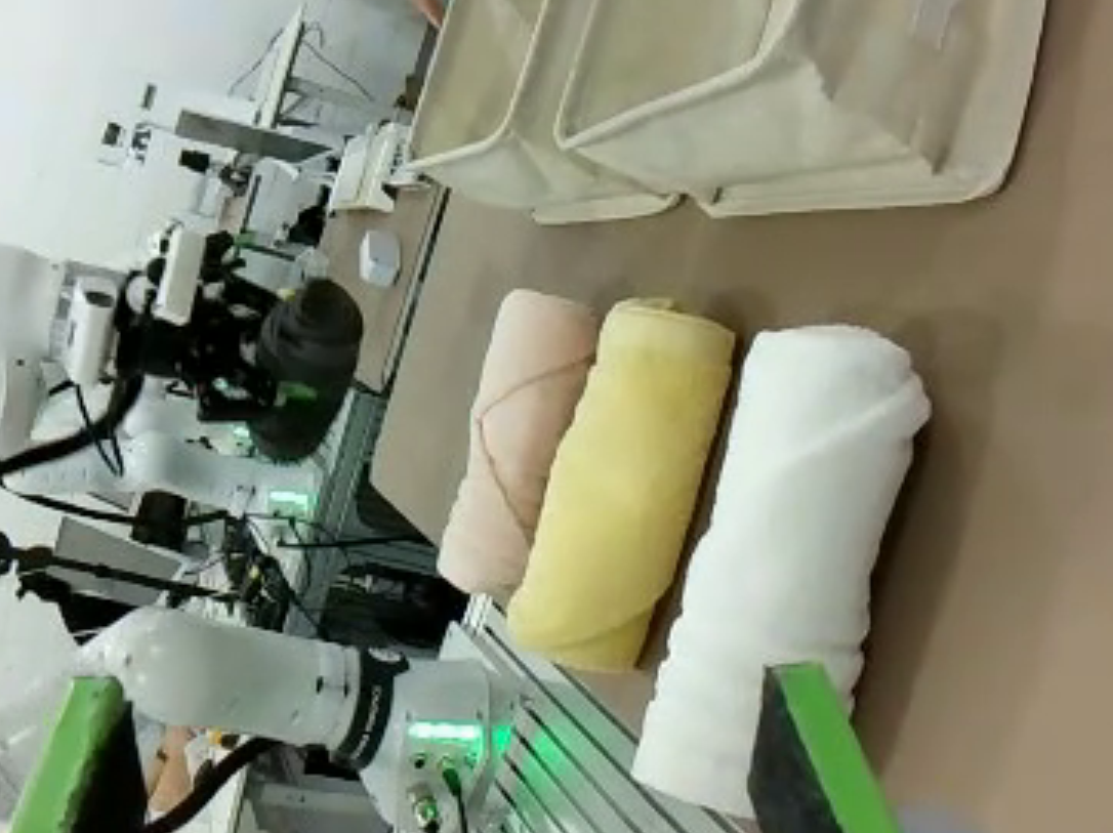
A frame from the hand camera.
Suppose the image is cut down the middle and the two halves trade places. Would the white towel at 831,404 then sit in the right-hand half?
Answer:
no
After a horizontal flip of this frame, like a selfie preview, where would the white towel at 831,404 appear: left or right?
Answer:
left
